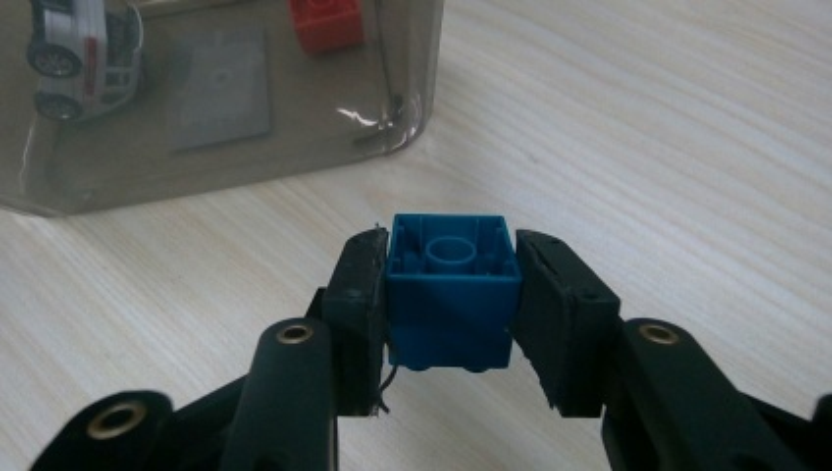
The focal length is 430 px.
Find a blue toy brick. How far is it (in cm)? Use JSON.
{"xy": [452, 289], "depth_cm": 9.0}
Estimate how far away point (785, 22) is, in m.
0.209
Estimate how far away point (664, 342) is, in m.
0.067
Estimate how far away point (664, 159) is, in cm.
18.8
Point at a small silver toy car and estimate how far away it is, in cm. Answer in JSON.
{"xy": [83, 53], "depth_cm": 17.4}
